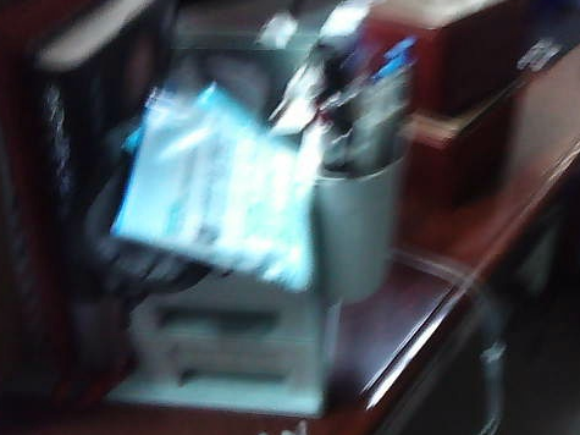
Measured from the camera, the farther of the surface at (138, 209) and the surface at (503, 188) is the surface at (503, 188).
The distance separating the surface at (56, 390) and the surface at (86, 242) is roughly 6.2 in.
The distance from the camera to the surface at (473, 149) exceeds that to the surface at (56, 390) by 5.6 in.
